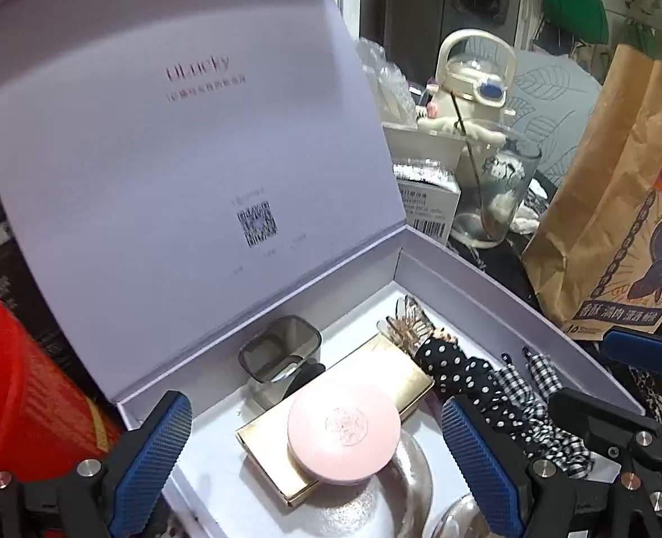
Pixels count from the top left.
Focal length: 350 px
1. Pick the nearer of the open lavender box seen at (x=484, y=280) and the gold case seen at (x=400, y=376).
gold case
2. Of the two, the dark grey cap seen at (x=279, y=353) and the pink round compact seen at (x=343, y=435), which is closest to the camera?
pink round compact
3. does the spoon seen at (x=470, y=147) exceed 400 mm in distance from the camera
No
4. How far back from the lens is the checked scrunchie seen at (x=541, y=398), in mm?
172
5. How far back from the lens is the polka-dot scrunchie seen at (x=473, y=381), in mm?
168
